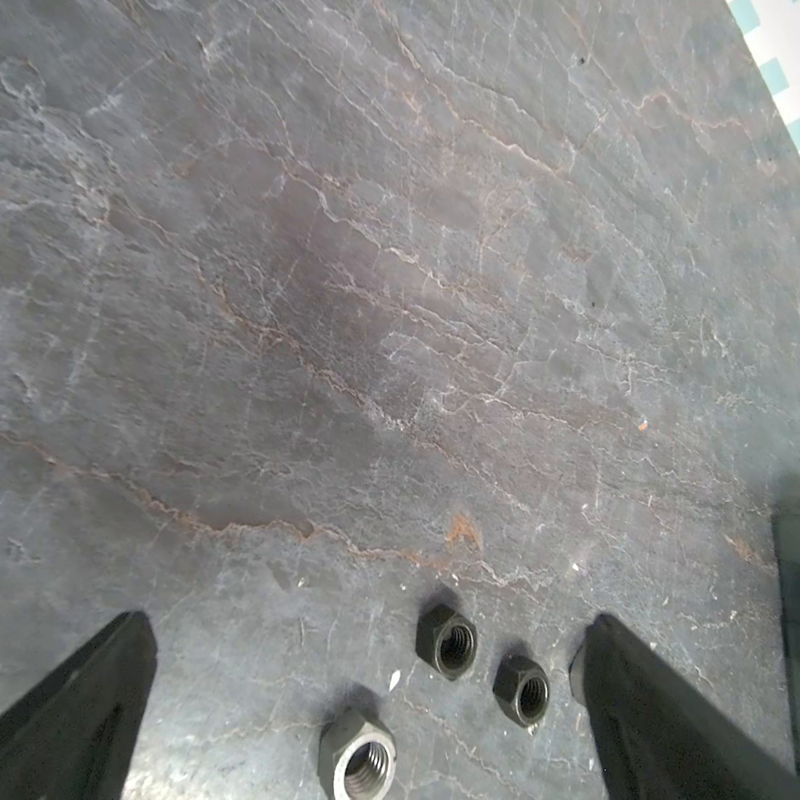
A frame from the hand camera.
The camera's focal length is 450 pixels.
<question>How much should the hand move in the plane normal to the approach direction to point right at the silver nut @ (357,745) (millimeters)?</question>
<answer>To center the silver nut @ (357,745) on the tool axis, the gripper moves 1 mm to the left and 76 mm down.</answer>
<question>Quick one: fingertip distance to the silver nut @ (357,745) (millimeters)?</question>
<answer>It's 79 mm.</answer>
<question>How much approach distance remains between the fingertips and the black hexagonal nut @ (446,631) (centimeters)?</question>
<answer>Approximately 4.9 cm.</answer>
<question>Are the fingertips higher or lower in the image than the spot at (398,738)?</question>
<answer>The fingertips are higher in the image.</answer>
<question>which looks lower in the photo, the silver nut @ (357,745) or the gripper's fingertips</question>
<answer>In the photo, the silver nut @ (357,745) appears lower than the gripper's fingertips.</answer>
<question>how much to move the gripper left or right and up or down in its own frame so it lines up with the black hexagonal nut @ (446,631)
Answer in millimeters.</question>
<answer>Shift 32 mm to the right and 63 mm down.</answer>
